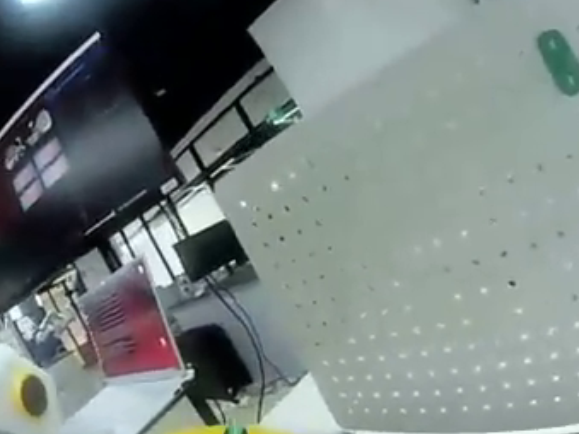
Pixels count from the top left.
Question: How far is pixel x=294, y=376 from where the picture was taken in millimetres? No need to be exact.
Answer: 2545 millimetres

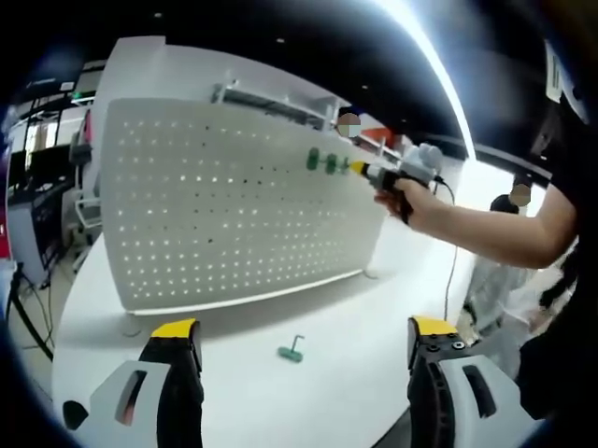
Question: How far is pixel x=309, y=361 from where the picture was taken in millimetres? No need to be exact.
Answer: 288 millimetres

